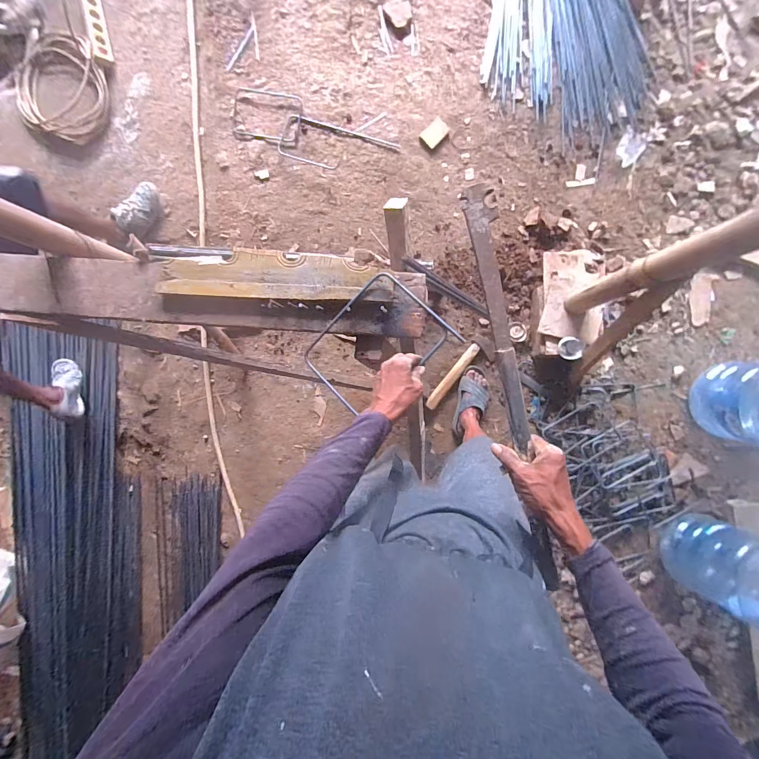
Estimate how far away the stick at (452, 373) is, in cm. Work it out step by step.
Endpoints: (477, 344), (427, 408)
Real size: about 31.6 cm
Apparent size = sqrt((477 - 427)^2 + (408 - 344)^2) = 81 px
Focal length: about 360 px
Distance = focal length * real size / apparent size = 360 * 31.6 / 81 = 140.4 cm
